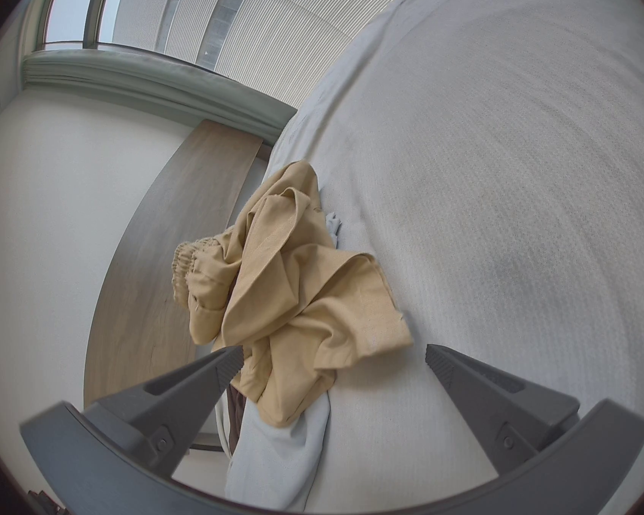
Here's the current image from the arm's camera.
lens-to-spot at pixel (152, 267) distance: 0.579 m
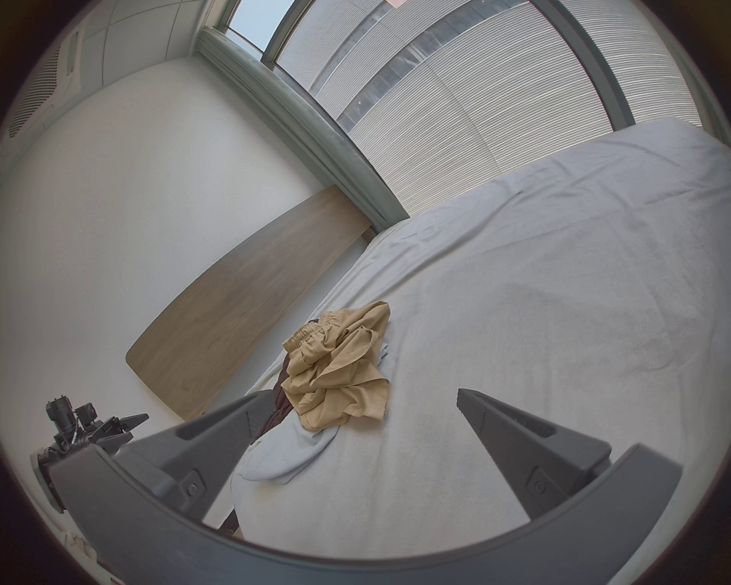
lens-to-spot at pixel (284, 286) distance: 0.914 m
